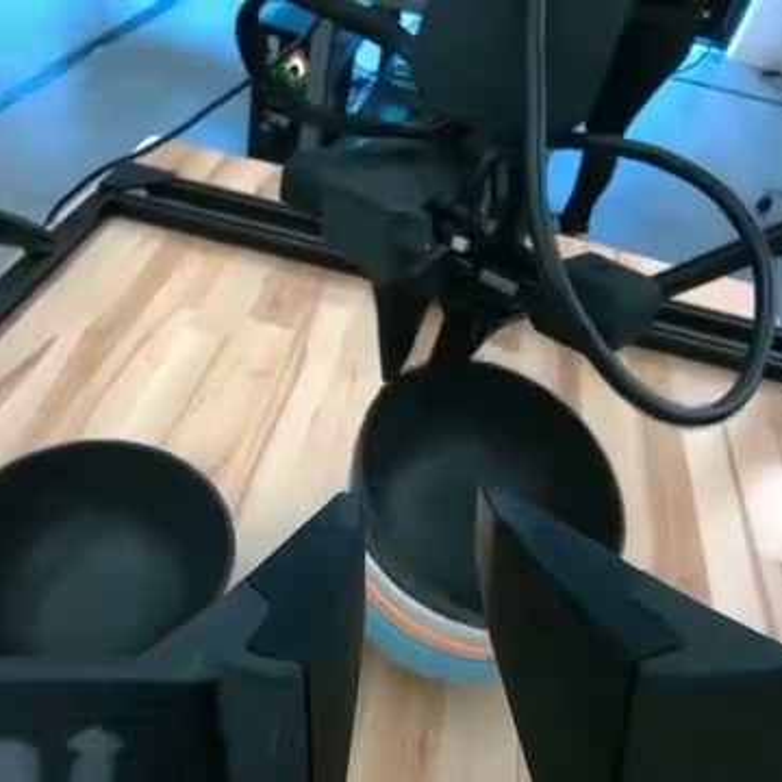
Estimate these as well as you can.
The fingertips would draw even with the black bowl at [81, 550] after a forward move of 26.3cm.
Lining up the fingers on the black bowl at [81, 550] means moving them 17.2cm to the left and 17.1cm down.
